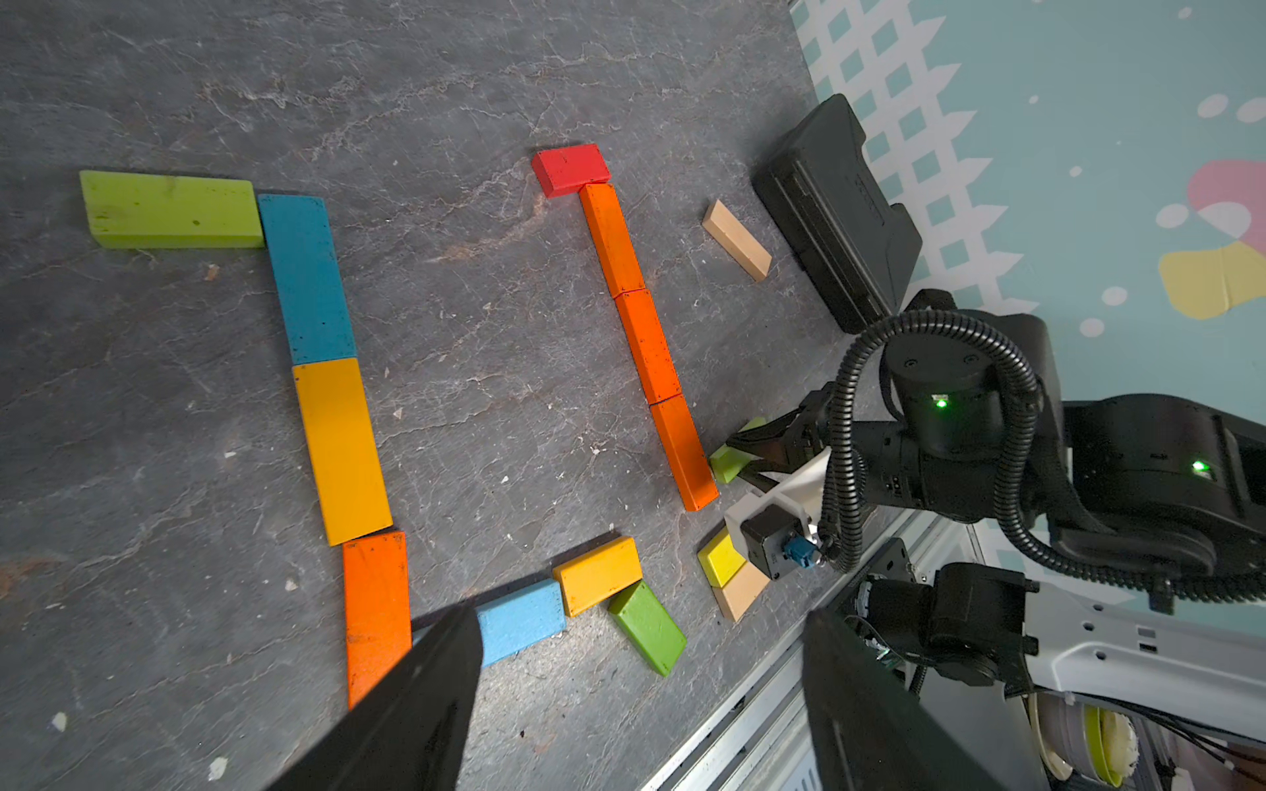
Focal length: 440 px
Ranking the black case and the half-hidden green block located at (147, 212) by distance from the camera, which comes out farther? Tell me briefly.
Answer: The more distant is the black case.
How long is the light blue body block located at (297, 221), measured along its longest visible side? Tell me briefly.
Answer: close to 0.089 metres
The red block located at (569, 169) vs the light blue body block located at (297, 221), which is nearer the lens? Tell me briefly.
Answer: Going with the light blue body block.
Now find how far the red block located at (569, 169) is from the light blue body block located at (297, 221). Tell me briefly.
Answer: Roughly 0.191 metres in a straight line.
